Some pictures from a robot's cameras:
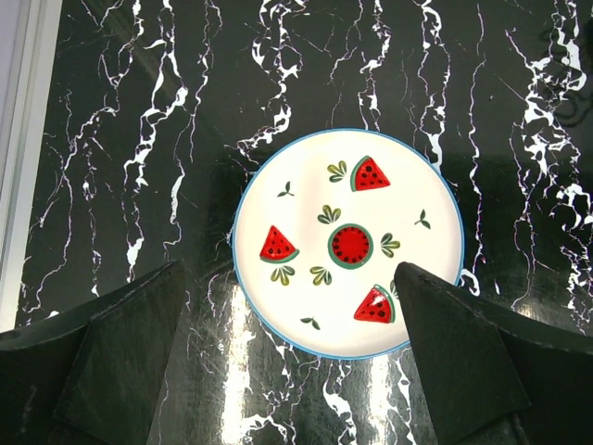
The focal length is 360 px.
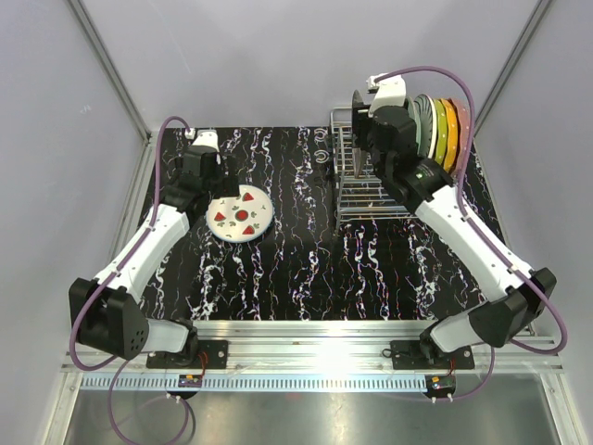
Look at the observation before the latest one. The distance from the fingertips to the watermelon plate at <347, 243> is 7.5 inches.
